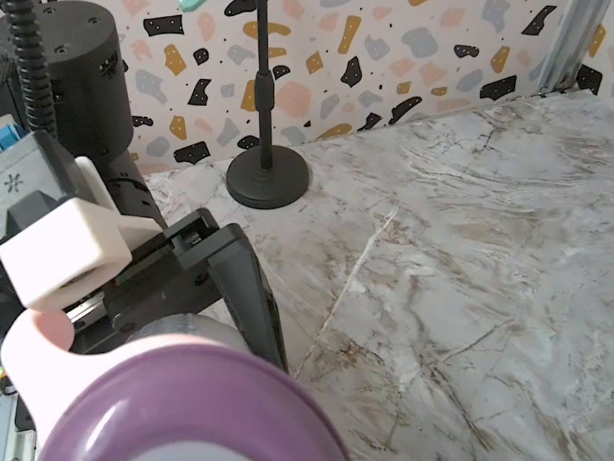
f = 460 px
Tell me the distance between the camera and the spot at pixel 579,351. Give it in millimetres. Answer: 507
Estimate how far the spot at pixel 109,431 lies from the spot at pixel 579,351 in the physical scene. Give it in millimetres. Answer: 521
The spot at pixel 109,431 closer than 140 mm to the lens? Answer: Yes.
